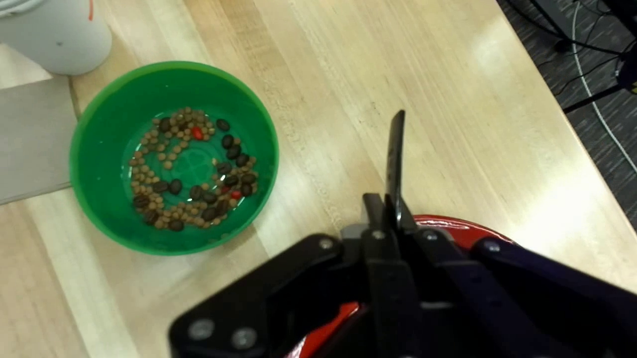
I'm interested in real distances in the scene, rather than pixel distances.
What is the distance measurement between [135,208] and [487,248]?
0.223 meters

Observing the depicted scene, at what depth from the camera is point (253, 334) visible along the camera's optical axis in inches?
3.33

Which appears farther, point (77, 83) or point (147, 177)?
point (77, 83)

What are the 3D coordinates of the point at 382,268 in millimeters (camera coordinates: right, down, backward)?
(17, 24, -100)

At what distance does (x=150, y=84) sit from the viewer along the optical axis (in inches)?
9.31

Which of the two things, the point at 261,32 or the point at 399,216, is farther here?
the point at 261,32

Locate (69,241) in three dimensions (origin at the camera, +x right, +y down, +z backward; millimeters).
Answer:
(-175, 44, -257)

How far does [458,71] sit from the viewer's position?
1.047ft

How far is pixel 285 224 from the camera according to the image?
27.7cm

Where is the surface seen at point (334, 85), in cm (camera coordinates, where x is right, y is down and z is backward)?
(1.3, -7.8, -30.2)

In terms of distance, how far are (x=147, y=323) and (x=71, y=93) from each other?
17.9 cm

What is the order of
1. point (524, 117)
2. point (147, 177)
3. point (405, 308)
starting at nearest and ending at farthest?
point (405, 308)
point (147, 177)
point (524, 117)

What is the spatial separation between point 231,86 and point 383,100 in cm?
13.0

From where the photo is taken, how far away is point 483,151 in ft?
1.007

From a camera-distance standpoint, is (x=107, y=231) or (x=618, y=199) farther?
(x=618, y=199)

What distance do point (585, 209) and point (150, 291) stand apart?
352 millimetres

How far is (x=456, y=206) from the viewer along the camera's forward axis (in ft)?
0.969

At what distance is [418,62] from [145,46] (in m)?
0.224

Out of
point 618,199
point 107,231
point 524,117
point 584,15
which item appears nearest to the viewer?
point 107,231

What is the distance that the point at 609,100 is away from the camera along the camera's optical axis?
4.950ft

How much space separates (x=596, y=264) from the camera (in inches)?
11.87

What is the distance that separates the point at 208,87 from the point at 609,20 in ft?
6.436

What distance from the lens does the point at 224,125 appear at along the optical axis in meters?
0.268
